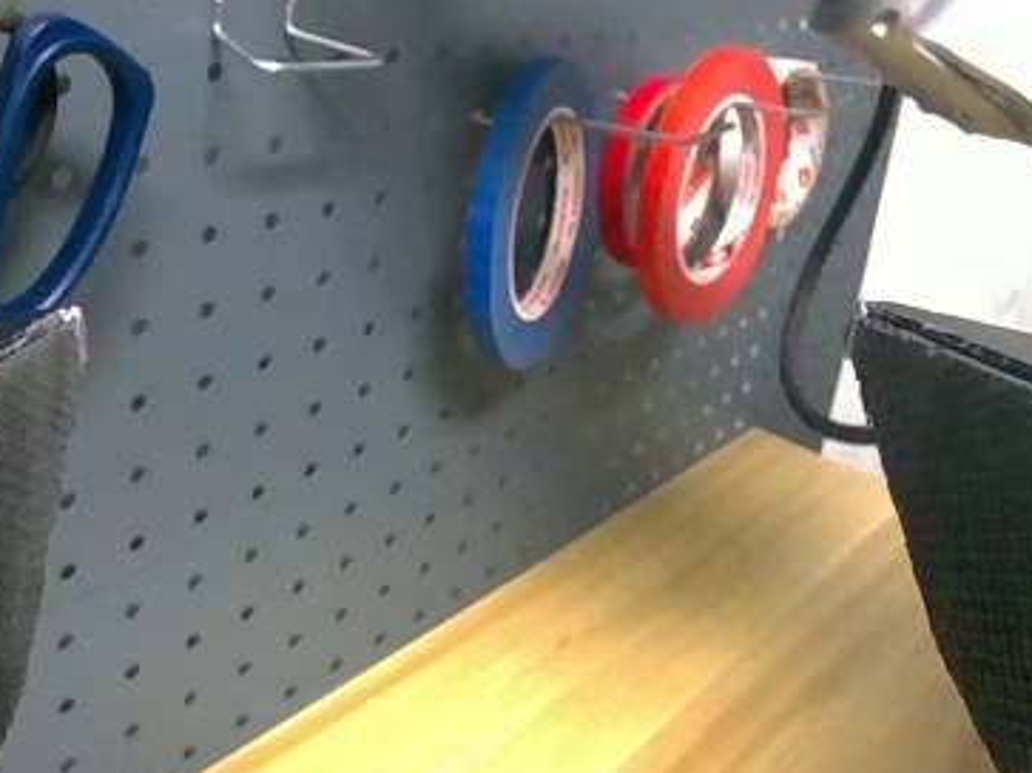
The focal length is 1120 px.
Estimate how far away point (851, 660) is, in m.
0.494
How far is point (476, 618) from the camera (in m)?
0.495
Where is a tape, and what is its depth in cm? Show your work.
Location: (516, 322)
Opposite edges: (526, 368), (532, 61)
Span in pixels = sqrt((532 - 526)^2 + (368 - 61)^2) = 307 px
Physical span ≈ 11.4 cm
Depth = focal length * physical span / span in pixels = 1120 * 11.4 / 307 = 41.6 cm
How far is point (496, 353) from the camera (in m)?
0.399
